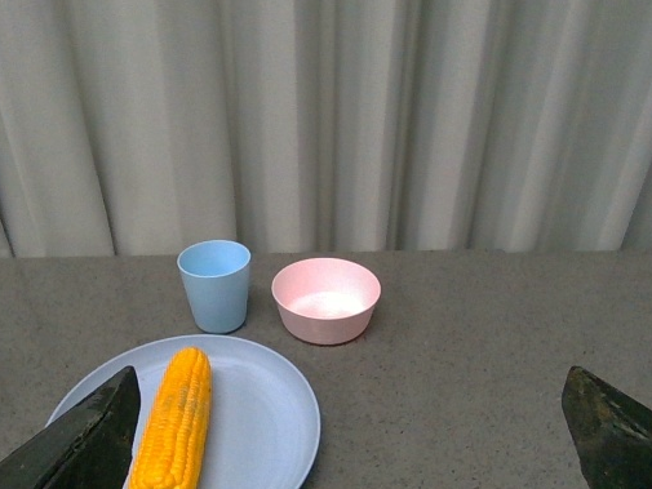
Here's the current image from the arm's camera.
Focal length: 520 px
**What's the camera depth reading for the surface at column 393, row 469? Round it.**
41 cm

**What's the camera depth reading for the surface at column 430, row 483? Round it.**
40 cm

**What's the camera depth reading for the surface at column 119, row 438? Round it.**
9 cm

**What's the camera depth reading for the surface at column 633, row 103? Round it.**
67 cm

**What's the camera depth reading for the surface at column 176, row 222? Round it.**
69 cm

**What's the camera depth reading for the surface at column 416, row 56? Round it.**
65 cm

